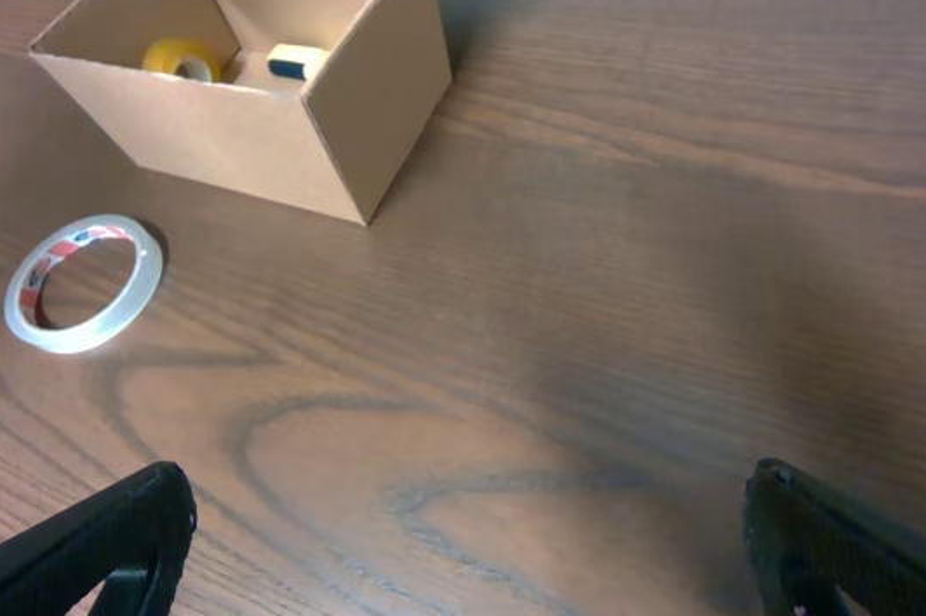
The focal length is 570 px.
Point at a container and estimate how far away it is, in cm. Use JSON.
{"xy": [225, 138], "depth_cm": 31.4}
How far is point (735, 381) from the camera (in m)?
0.262
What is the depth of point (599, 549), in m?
0.237
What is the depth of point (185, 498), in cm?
9.5
